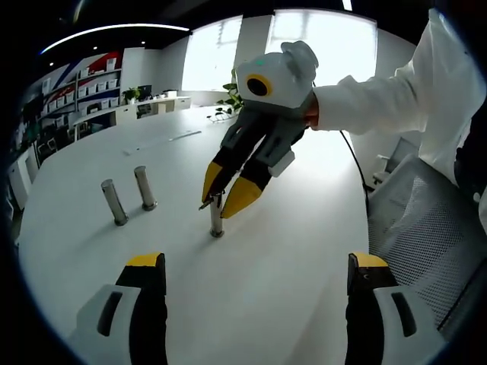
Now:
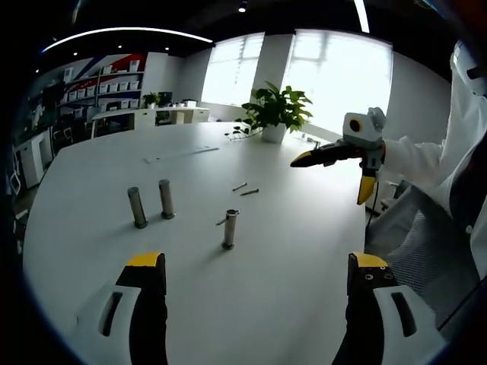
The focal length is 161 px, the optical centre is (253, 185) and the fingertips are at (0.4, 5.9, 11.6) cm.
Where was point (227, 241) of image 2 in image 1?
[216, 228]
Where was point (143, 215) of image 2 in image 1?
[122, 210]
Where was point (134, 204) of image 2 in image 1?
[111, 199]
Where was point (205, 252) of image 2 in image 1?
[194, 243]
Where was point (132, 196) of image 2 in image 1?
[107, 190]
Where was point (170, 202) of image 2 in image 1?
[148, 191]
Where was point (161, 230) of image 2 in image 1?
[143, 223]
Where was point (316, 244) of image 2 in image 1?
[314, 222]
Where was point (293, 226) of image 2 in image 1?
[286, 203]
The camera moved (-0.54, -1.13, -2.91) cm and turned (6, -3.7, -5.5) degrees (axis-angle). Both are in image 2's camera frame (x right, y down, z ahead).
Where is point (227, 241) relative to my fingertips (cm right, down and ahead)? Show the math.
Match in image 1: (216, 228)
Lens distortion: small
With the camera's turn undone = (216, 228) rotated by (-6, 3.7, 5.5) degrees = (221, 243)
Parallax in x = 221 − 227 = -6 px, too small to triangulate
Depth by eye ≈ 21.5 cm
Right of the camera ≈ -3.6 cm
Down from the camera ≈ 7.8 cm
Offset = (right, down, depth) − fingertips = (-3.6, 7.8, 21.5) − (0.4, 5.9, 11.6) = (-4.0, 1.9, 9.9) cm
Would the fingertips close on that exact spot? no
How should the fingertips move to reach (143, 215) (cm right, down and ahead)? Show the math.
Match in image 1: (122, 210)
Lens distortion: too large to triangulate
Depth by eye ≈ 20.7 cm
Right of the camera ≈ -17.2 cm
Down from the camera ≈ 4.7 cm
Offset = (right, down, depth) − fingertips = (-17.2, 4.7, 20.7) − (0.4, 5.9, 11.6) = (-17.6, -1.2, 9.1) cm
Would the fingertips close on that exact spot? no
